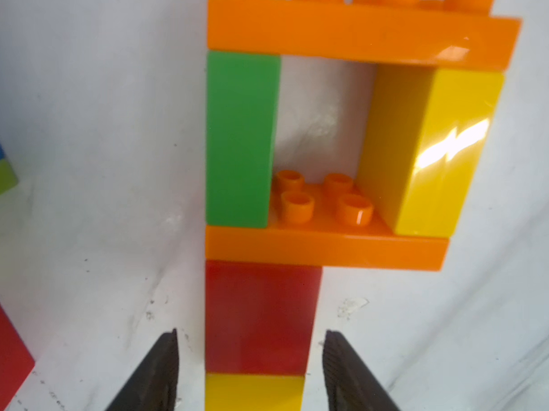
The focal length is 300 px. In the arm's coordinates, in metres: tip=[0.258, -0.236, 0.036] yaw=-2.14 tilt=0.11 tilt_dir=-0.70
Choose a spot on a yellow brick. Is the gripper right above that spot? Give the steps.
Yellow brick: at (252, 404)
Spot straight below the gripper: (253, 350)
Error right in the picture ≈ -0.001 m
Error up in the picture ≈ -0.019 m
Picture right, in the arm's axes = (cos(yaw), sin(yaw)) = (cos(-2.14), sin(-2.14)) = (-0.539, -0.842)
Picture up, in the arm's axes = (-sin(yaw), cos(yaw)) = (0.842, -0.539)
Move = error right × picture right + error up × picture up = -0.001 × (-0.539, -0.842) + (-0.019) × (0.842, -0.539) = (-0.015, 0.011) m
Goal = tip + move = (0.258, -0.236) + (-0.015, 0.011) = (0.243, -0.225) m
Distance to move = √((-0.015)² + 0.011²) = 0.019 m
Lined up (within 0.02 m)? 0.019 < 0.02, so yes
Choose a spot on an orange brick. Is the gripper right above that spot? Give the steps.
Orange brick: at (324, 241)
Spot straight below the gripper: (253, 350)
Error right in the picture ≈ 0.018 m
Error up in the picture ≈ 0.038 m
Picture right, in the arm's axes = (cos(yaw), sin(yaw)) = (cos(-2.14), sin(-2.14)) = (-0.539, -0.842)
Picture up, in the arm's axes = (-sin(yaw), cos(yaw)) = (0.842, -0.539)
Move = error right × picture right + error up × picture up = 0.018 × (-0.539, -0.842) + 0.038 × (0.842, -0.539) = (0.022, -0.036) m
Goal = tip + move = (0.258, -0.236) + (0.022, -0.036) = (0.280, -0.272) m
Distance to move = √(0.022² + (-0.036)²) = 0.042 m
Lined up (within 0.02 m)? 0.042 ≥ 0.02, so no
